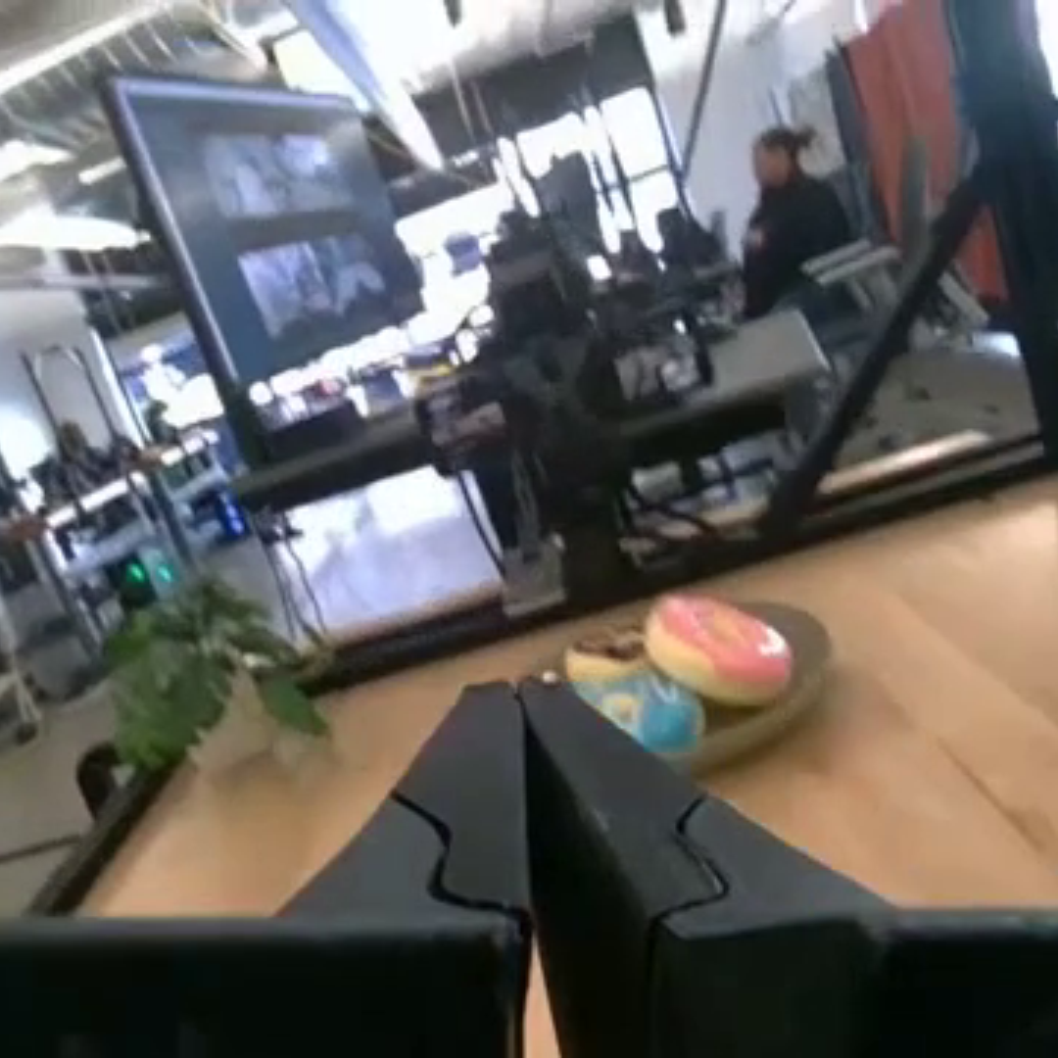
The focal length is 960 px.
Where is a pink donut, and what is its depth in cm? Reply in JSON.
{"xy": [718, 648], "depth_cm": 51.2}
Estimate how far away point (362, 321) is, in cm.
148.8
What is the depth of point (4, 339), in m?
4.702
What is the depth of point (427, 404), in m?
0.623
